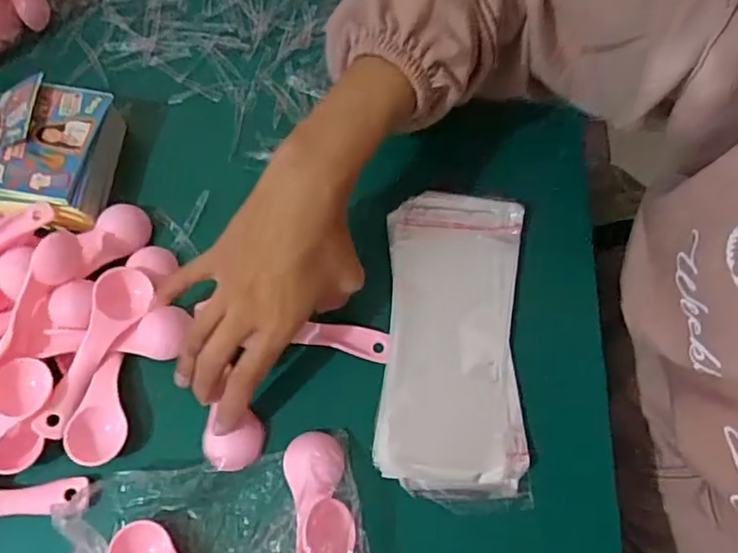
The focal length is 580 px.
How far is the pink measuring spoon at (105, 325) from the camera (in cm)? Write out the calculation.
Edge pixels: (140, 271), (32, 426)
Real span across the line of sight: about 12.1 cm
Apparent span = sqrt((140 - 32)^2 + (426 - 271)^2) = 189 px
Depth = focal length * real span / apparent span = 580 * 12.1 / 189 = 37.1 cm
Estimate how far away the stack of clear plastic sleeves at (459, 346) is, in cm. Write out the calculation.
Edge pixels: (447, 194), (447, 501)
Real span across the line of sight: about 20.0 cm
Apparent span = 501 - 194 = 307 px
Depth = focal length * real span / apparent span = 580 * 20.0 / 307 = 37.8 cm
